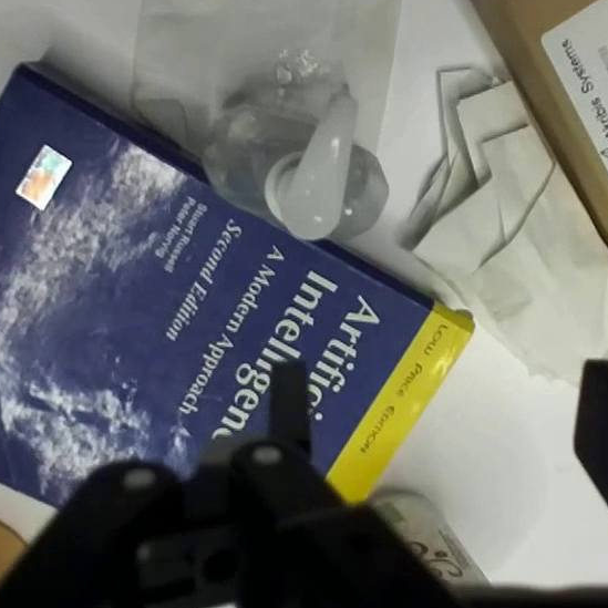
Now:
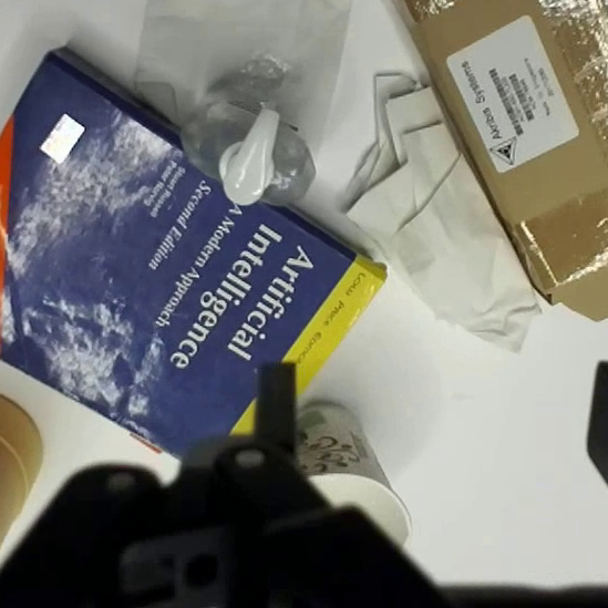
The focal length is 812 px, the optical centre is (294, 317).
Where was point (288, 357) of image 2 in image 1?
[354, 440]
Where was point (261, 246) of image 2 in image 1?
[312, 299]
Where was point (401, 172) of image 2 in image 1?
[482, 191]
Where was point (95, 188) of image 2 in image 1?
[91, 240]
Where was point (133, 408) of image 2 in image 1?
hidden
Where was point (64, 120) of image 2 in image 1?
[45, 153]
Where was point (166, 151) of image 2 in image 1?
[181, 184]
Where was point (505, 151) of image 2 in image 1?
out of view
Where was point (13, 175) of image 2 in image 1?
out of view
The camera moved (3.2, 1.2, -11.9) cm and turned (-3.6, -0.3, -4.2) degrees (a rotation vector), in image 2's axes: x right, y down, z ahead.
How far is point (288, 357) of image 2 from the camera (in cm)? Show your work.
Match in image 1: (354, 440)
Lens distortion: small
Corrected for the turn = (354, 440) rotated by (3.6, 0.3, 4.2) degrees = (351, 392)
Shift in x = 351 - 288 = 63 px
Pixels from centre = 351 - 294 = 57 px
Depth = (focal length * move right - pixels from centre * move ahead) / shift = (812 * 3.2 - 57 * (-11.9)) / 63 = (2598.4 - (-678.3)) / 63 = 3276.7 / 63 = 52.0 cm
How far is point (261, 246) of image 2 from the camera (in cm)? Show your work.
Match in image 1: (312, 299)
Lens distortion: small
Corrected for the turn = (312, 299) rotated by (3.6, 0.3, 4.2) degrees = (319, 249)
Shift in x = 319 - 261 = 58 px
Pixels from centre = 319 - 294 = 25 px
Depth = (focal length * move right - pixels from centre * move ahead) / shift = (812 * 3.2 - 25 * (-11.9)) / 58 = (2598.4 - (-297.5)) / 58 = 2895.9 / 58 = 49.9 cm
